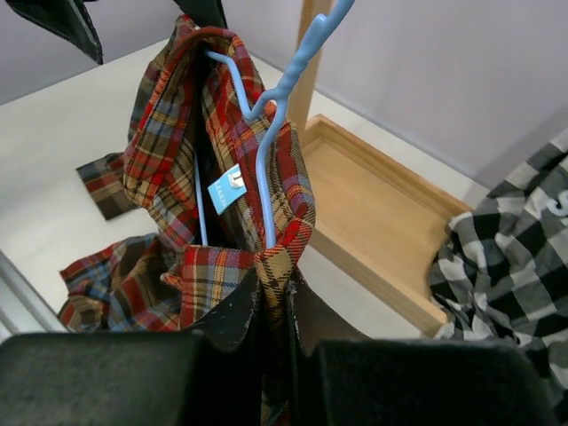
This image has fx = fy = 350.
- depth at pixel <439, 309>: 19.3 inches
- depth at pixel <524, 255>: 18.6 inches
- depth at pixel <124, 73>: 31.8 inches
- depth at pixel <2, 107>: 27.3 inches
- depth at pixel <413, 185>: 25.7 inches
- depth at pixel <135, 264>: 18.5 inches
